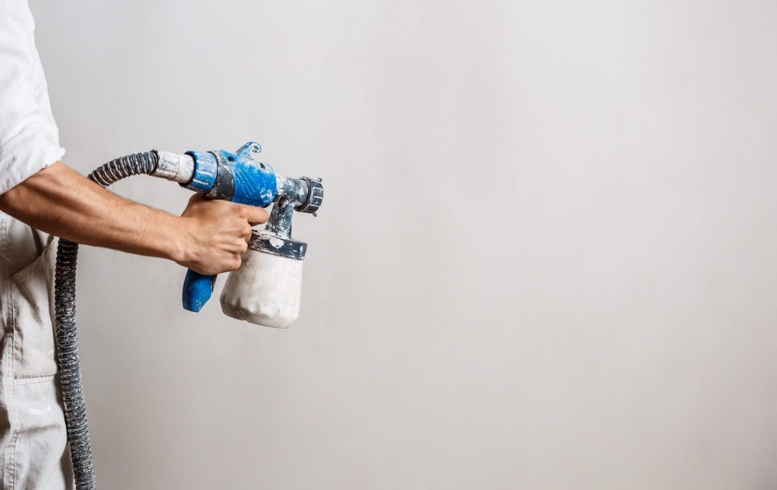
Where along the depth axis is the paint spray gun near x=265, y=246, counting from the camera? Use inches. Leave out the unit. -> 37.6
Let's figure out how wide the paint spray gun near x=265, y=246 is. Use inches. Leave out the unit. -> 9.1
